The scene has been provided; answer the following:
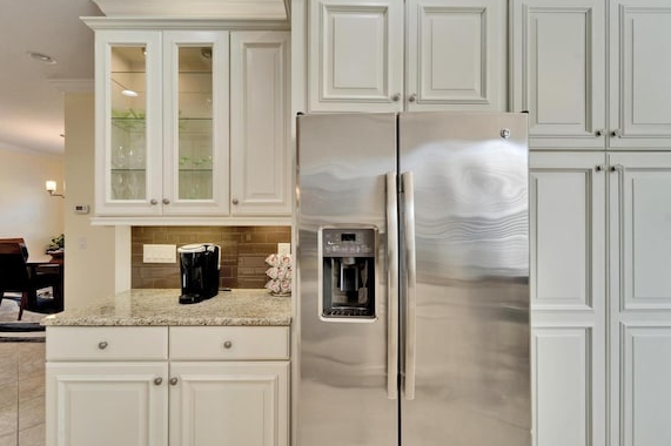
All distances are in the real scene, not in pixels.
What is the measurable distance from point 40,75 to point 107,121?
6.54 ft

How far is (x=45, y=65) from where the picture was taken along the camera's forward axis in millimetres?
2897

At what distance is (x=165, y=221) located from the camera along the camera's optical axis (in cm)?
195

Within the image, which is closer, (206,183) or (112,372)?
(112,372)

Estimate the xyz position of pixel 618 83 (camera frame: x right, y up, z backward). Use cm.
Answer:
(126, 62, -161)

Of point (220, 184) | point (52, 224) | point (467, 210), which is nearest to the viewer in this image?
point (467, 210)

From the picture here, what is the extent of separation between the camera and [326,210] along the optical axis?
4.67ft

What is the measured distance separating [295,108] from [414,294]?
0.95 metres

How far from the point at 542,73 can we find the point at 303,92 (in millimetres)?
1066

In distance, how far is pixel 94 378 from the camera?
5.29 ft

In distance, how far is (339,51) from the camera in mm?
1581

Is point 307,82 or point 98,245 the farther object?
point 98,245

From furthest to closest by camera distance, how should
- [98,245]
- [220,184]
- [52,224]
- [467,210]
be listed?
[52,224] → [98,245] → [220,184] → [467,210]

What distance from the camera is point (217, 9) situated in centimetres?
210

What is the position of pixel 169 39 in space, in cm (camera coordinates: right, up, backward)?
(-88, 98, -190)

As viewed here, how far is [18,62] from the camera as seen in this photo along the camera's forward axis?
287cm

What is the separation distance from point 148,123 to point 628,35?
2338 millimetres

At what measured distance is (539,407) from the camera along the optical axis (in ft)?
5.34

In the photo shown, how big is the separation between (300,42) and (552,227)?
1.39m

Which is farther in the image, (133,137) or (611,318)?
(133,137)

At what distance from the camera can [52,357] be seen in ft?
5.27

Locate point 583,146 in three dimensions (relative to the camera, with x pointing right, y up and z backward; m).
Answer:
(1.10, 0.34, -1.61)

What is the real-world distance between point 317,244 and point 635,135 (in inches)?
58.5
